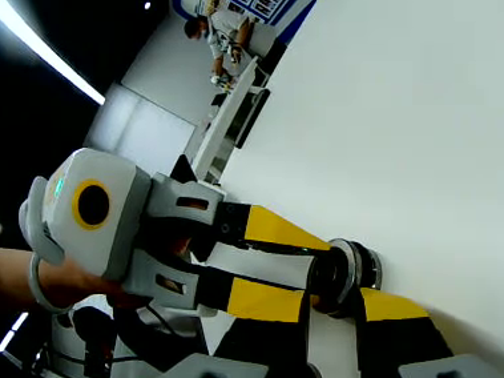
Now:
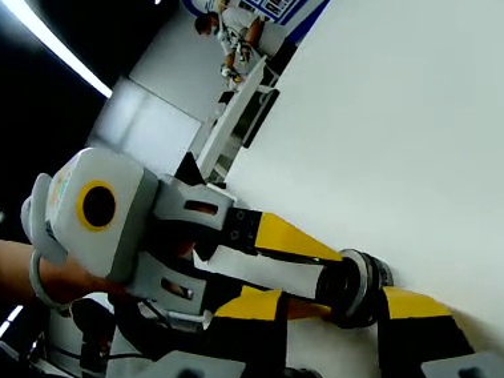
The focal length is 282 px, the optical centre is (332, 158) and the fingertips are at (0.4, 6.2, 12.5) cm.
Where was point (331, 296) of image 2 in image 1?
[321, 285]
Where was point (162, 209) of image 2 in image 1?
[155, 207]
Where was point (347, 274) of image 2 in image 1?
[336, 264]
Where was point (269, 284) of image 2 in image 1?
[262, 276]
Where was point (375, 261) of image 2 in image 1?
[364, 250]
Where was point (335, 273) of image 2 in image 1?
[325, 263]
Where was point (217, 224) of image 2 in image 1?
[208, 218]
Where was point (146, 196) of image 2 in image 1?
[140, 194]
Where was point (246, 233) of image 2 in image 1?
[236, 226]
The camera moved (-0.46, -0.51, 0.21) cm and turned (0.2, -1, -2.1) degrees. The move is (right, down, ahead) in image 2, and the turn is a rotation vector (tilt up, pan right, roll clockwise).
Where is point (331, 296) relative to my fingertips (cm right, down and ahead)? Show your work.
Same point in image 1: (321, 285)
Lens distortion: too large to triangulate
Depth by eye: about 13.3 cm
Right of the camera: about 0.0 cm
Down from the camera: about 7.1 cm
Offset = (right, down, depth) - fingertips = (0.0, 7.1, 13.3) - (0.4, 6.2, 12.5) = (-0.4, 0.9, 0.8) cm
Is that point where the fingertips would close? maybe
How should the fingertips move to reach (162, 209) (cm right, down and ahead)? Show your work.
Same point in image 1: (155, 207)
Lens distortion: too large to triangulate
Depth by eye: about 15.1 cm
Right of the camera: about -10.6 cm
Down from the camera: about 3.2 cm
Offset = (right, down, depth) - fingertips = (-10.6, 3.2, 15.1) - (0.4, 6.2, 12.5) = (-11.0, -3.0, 2.6) cm
Is that point where the fingertips would close? no
